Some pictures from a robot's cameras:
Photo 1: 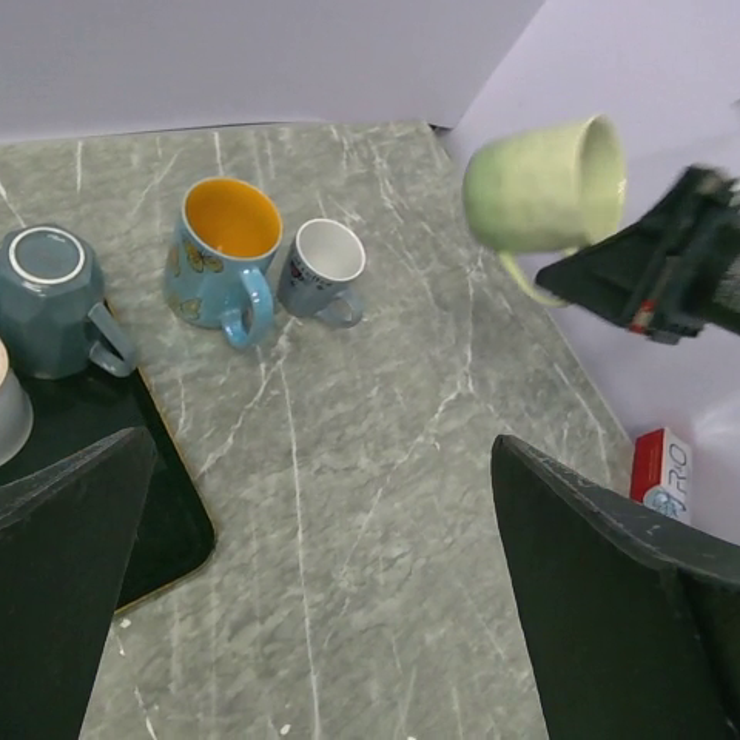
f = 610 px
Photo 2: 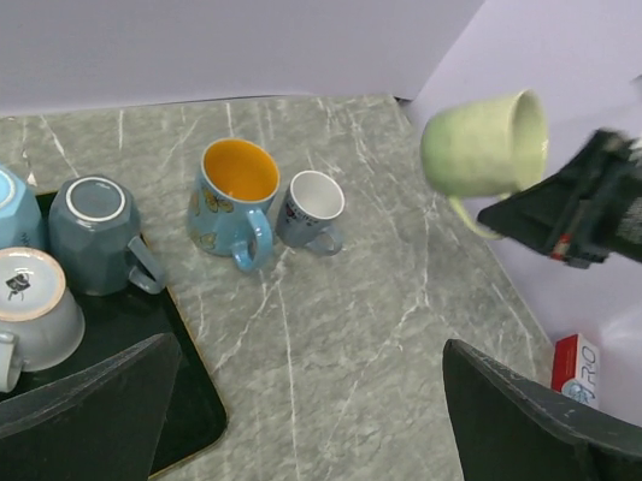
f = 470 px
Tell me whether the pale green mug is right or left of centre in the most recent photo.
right
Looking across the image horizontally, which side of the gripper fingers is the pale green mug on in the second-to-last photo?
right
